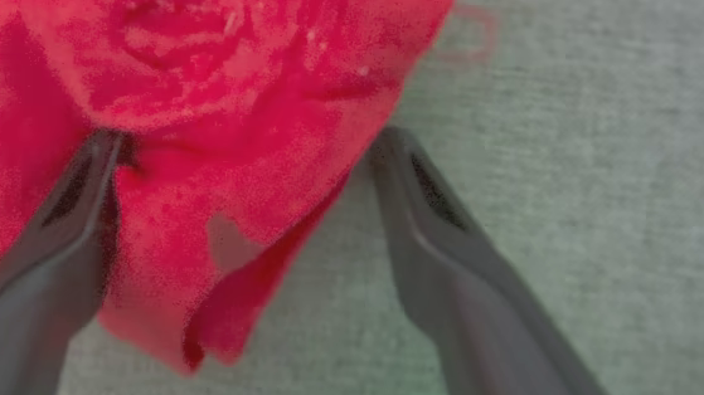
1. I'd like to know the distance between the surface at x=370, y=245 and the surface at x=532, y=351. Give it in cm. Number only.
3.6
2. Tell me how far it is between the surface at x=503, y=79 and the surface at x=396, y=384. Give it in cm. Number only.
5.2
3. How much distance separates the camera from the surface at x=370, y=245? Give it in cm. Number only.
10.4
